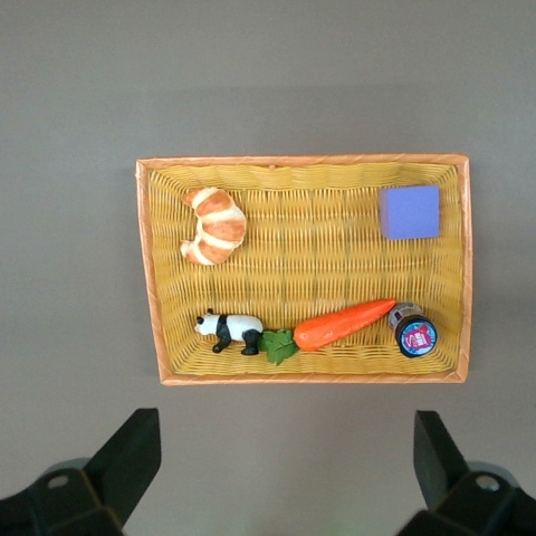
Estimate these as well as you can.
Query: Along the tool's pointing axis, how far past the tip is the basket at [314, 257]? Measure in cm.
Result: Close to 42.5 cm.
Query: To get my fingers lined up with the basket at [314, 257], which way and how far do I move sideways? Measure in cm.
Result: Around 1.0 cm right.
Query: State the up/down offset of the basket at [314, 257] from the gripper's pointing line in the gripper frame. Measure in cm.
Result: That's 4.6 cm up, gripper frame.
